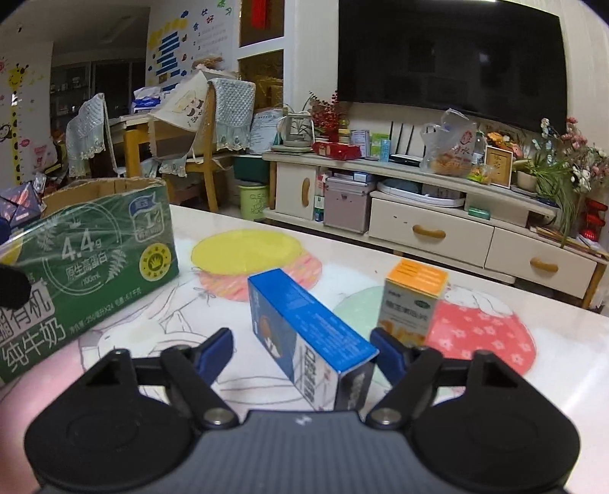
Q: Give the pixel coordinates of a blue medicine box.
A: <305, 327>
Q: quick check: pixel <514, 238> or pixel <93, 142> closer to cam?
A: Pixel <514, 238>
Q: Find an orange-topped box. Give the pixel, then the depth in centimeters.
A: <413, 300>, 15.1 cm
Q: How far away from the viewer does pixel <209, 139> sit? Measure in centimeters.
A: ~131.9 cm
